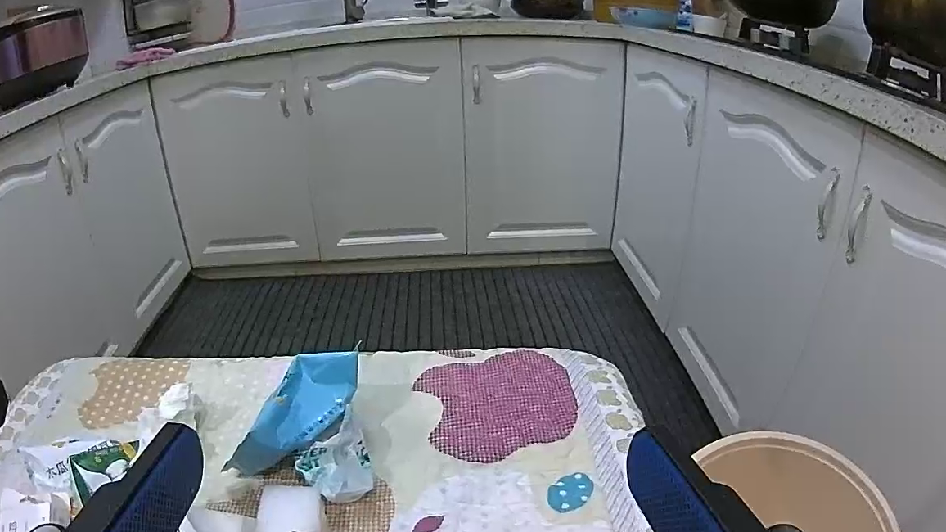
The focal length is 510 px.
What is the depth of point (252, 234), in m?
1.55
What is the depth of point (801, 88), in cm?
51.5
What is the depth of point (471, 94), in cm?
130.6
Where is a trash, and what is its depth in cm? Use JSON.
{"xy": [318, 386], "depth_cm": 33.7}
